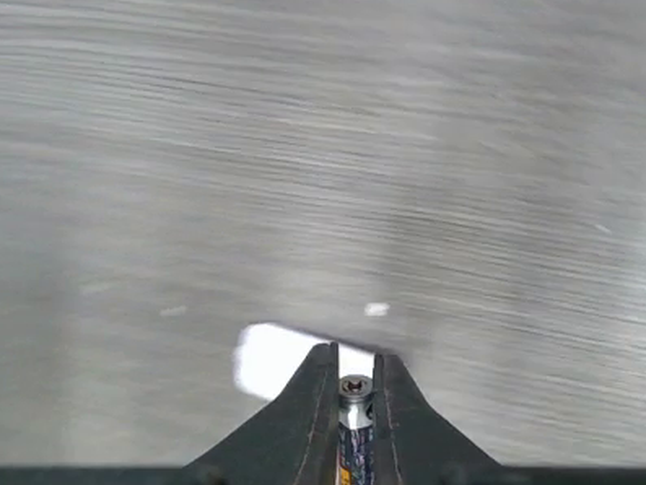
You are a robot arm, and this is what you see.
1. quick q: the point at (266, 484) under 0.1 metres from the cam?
yes
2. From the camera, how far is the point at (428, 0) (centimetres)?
20.2
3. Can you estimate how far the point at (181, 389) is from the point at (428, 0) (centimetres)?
16.3
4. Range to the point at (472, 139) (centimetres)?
20.4
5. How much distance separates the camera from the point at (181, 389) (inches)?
9.6
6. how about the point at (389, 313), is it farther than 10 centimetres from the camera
yes
